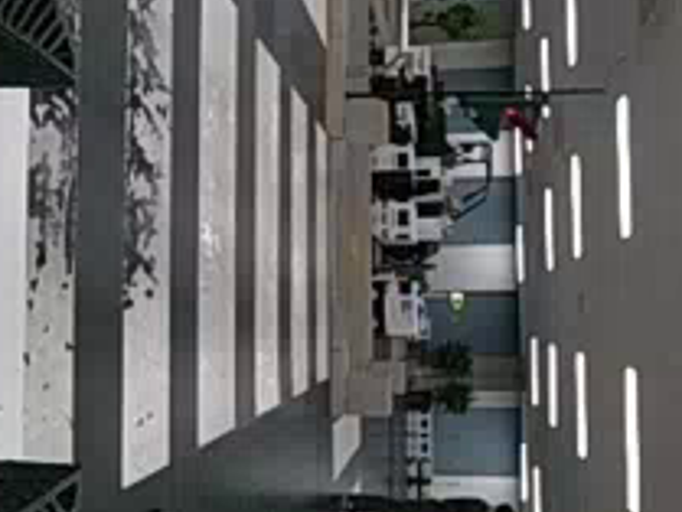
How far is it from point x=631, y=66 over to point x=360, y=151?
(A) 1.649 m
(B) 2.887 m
B
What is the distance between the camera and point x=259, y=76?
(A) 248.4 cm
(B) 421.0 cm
B
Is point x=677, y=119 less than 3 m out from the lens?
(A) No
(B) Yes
A
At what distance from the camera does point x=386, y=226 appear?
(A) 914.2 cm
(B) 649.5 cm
A
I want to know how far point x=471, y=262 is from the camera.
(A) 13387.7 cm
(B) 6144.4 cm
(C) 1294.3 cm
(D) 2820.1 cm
C
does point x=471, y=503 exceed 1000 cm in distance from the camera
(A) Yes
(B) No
B
